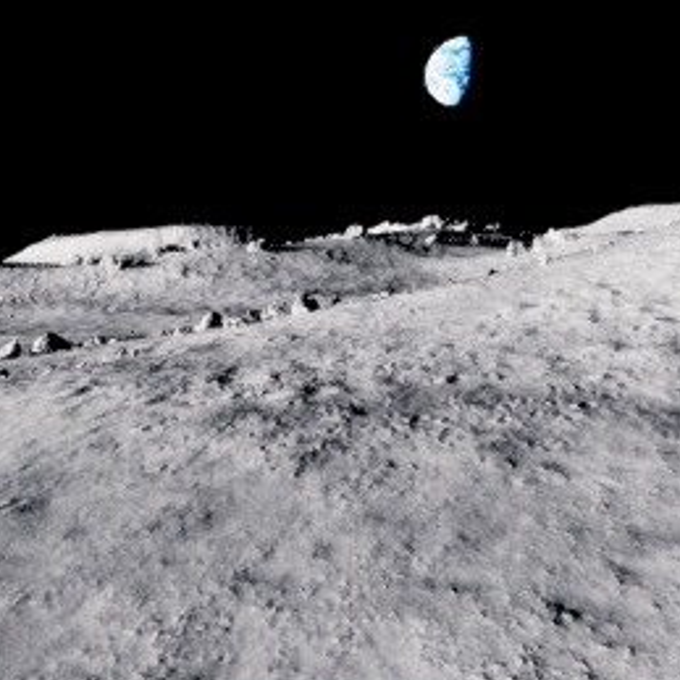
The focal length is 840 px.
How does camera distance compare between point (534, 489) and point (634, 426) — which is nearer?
point (534, 489)

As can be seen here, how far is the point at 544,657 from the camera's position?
913 centimetres

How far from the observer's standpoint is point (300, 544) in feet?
41.8

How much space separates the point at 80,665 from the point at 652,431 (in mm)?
9339

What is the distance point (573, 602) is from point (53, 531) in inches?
323

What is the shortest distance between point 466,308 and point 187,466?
1939 cm

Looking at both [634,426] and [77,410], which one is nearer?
[634,426]

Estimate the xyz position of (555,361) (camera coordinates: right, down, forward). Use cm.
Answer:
(555, 55, 2145)

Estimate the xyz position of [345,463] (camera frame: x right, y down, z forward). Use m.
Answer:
(0.24, 2.07, 15.97)

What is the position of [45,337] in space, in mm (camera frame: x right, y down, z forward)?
(-18846, -887, 63077)

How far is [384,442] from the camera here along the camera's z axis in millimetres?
16862

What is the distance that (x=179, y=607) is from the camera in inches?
449

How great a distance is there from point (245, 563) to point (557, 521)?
4.21 meters

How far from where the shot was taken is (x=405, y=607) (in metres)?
10.5

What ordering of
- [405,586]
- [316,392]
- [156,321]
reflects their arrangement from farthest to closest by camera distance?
[156,321], [316,392], [405,586]

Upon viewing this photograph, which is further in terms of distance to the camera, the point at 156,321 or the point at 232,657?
the point at 156,321

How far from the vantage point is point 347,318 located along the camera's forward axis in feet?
131

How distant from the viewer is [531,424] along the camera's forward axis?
16.5 m

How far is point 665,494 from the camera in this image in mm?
12359

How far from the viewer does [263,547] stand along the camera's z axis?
12.8 m

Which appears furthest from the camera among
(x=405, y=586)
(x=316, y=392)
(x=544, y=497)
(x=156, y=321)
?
(x=156, y=321)

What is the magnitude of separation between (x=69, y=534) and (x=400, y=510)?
4891 mm

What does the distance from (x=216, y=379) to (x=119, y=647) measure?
16929 millimetres
